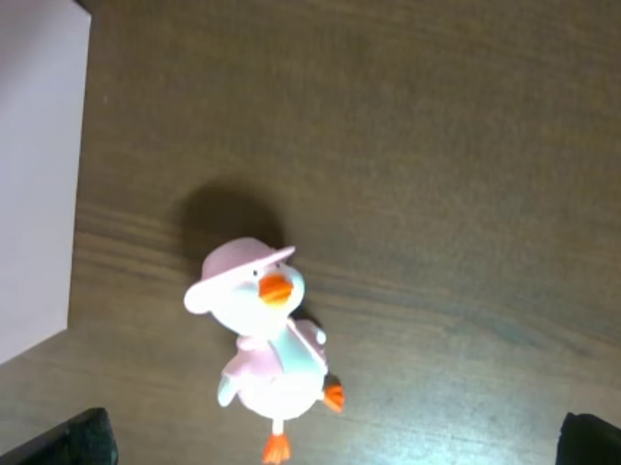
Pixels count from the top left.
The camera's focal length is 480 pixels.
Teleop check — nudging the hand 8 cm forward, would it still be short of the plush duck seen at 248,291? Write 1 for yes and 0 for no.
1

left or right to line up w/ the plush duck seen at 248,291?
left

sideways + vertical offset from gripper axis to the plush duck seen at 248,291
left 5.0 cm, down 4.6 cm

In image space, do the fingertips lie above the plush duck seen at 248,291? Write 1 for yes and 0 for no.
0

